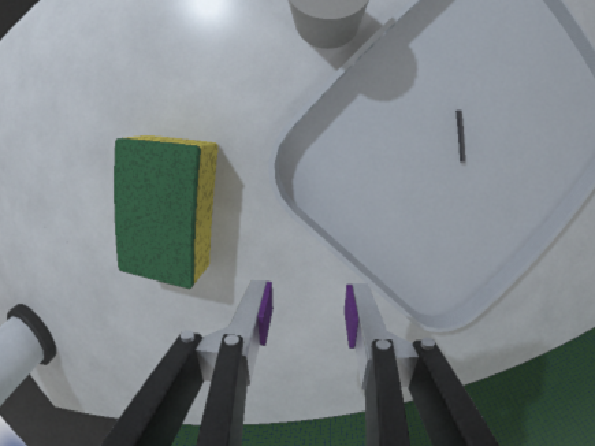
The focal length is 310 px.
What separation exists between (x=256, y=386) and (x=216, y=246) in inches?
5.99

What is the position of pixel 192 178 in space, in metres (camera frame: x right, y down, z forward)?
(-0.063, -0.027, 0.177)

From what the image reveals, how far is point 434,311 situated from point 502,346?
0.344 ft

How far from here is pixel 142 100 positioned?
0.202 metres

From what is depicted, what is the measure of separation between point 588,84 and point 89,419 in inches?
101.67

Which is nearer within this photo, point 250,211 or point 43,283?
point 250,211

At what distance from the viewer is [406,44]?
0.174 m

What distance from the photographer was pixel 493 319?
0.770ft

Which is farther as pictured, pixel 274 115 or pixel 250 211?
pixel 250 211

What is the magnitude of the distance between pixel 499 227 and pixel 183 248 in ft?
0.765

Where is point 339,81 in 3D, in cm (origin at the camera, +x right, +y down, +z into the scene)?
(2.7, -9.3, 18.6)

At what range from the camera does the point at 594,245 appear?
204mm

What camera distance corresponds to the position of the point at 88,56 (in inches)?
7.56

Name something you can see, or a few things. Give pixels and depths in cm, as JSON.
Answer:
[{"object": "cylinder", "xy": [327, 7], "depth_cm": 12.4}, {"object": "sponge", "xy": [164, 207], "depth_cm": 18.4}]

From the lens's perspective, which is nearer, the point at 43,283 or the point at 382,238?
the point at 382,238

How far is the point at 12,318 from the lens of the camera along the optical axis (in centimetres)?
26.8

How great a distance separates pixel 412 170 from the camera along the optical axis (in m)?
0.200

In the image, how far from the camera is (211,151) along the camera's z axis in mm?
194
